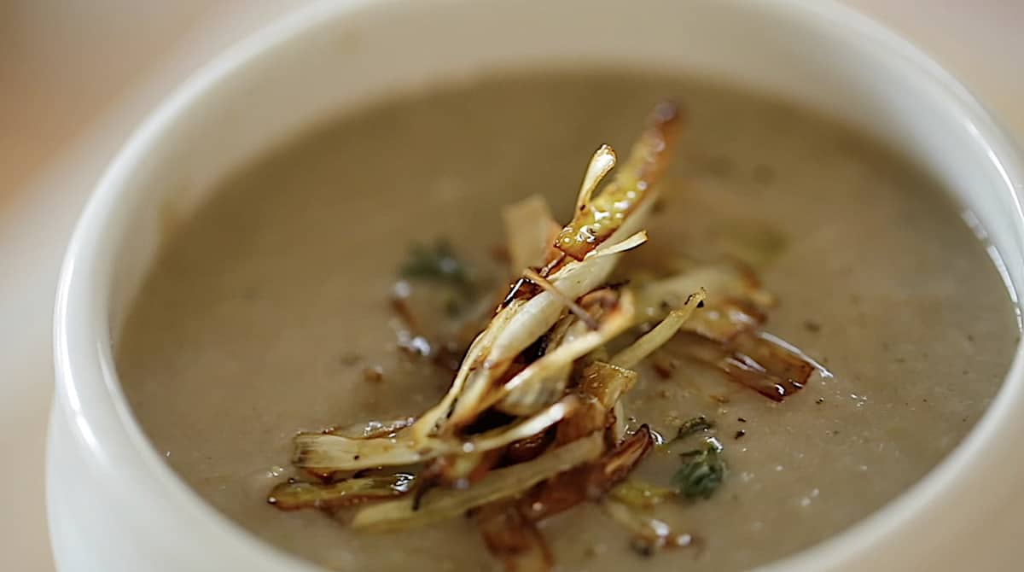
the chopped parsley bit located at (440, 271) longest dimension: 1 cm
the crispy fried leek located at (410, 448) longest dimension: 3 cm
the charred leek tip located at (480, 490) longest dimension: 3 cm
